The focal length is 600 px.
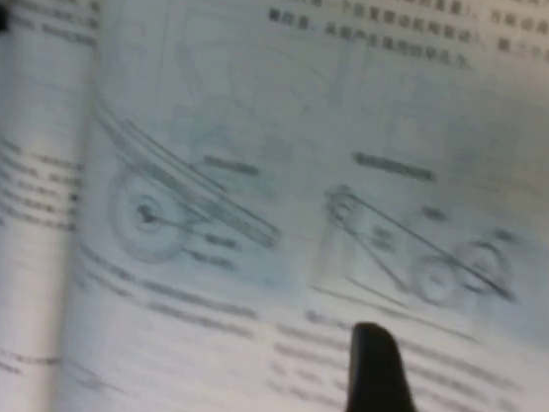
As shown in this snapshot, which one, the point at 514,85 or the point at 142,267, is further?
the point at 142,267

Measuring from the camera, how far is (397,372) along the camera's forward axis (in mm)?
96

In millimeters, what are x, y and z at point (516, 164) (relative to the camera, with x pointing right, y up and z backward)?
(54, 9, -137)

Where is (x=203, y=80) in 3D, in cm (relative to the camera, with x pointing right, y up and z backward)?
(-1.8, 3.3, -15.5)

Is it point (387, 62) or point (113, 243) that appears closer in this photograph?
point (387, 62)

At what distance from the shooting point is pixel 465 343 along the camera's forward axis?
0.482 feet

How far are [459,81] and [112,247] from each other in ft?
0.34

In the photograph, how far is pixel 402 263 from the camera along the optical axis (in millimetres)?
148

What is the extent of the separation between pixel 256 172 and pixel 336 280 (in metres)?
0.03

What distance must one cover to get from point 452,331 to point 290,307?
0.133 ft

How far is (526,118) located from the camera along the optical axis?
13.5 cm

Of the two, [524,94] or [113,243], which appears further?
[113,243]

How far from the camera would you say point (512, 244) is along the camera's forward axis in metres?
0.14

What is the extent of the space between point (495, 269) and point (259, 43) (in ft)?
0.26

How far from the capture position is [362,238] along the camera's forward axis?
15.0cm

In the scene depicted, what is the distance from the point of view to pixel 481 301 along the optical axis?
0.473 ft

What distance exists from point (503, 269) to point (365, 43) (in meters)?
0.06

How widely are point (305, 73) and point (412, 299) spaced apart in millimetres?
62

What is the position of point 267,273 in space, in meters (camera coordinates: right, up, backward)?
(-0.002, -0.018, -0.159)

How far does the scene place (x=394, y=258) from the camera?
0.15m

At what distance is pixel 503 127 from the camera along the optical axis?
13.7 centimetres
